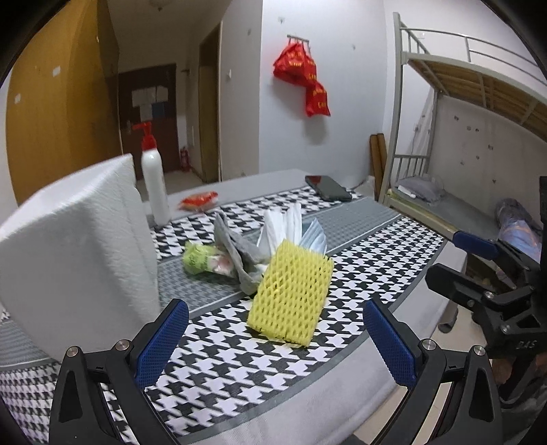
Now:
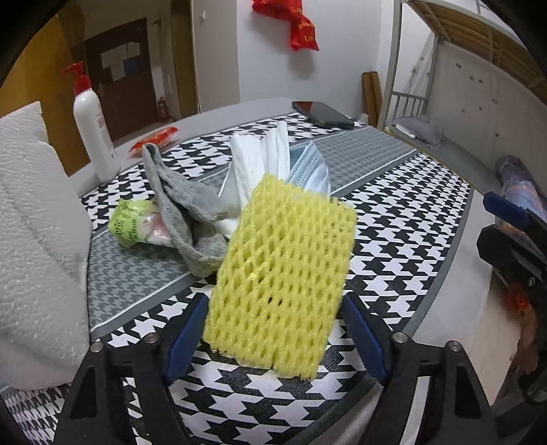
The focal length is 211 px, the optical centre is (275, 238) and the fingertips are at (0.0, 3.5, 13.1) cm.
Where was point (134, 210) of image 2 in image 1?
[201, 251]
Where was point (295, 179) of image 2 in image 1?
[304, 242]
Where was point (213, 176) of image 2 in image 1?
[249, 236]
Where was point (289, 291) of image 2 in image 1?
[295, 299]
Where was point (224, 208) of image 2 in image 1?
[263, 256]
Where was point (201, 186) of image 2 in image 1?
[247, 242]
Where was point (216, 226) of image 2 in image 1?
[256, 266]
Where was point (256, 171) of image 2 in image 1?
[281, 236]
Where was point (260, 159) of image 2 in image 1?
[283, 228]
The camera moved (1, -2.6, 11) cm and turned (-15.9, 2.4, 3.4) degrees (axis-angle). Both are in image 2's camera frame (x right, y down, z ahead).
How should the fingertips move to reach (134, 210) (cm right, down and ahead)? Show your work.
In image 1: (201, 251)
Lens distortion: too large to triangulate
Depth by eye: about 14.3 cm
Right of the camera: about -11.4 cm
Down from the camera: about -2.3 cm
Offset = (right, down, depth) - fingertips = (-11.4, -2.3, 14.3) - (0.0, 3.5, 13.1) = (-11.4, -5.8, 1.2) cm
Between the fingers? no
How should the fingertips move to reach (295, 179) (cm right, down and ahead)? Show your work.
In image 1: (304, 242)
Lens distortion: small
Corrected for the turn = (304, 242) rotated by (15.9, -2.4, -3.4) degrees = (294, 181)
Disparity in y = 181 - 179 = 2 px, too small to triangulate
Depth by eye: about 15.9 cm
Right of the camera: about 1.6 cm
Down from the camera: about -4.6 cm
Offset = (right, down, depth) - fingertips = (1.6, -4.6, 15.9) - (0.0, 3.5, 13.1) = (1.6, -8.1, 2.8) cm
Between the fingers? no
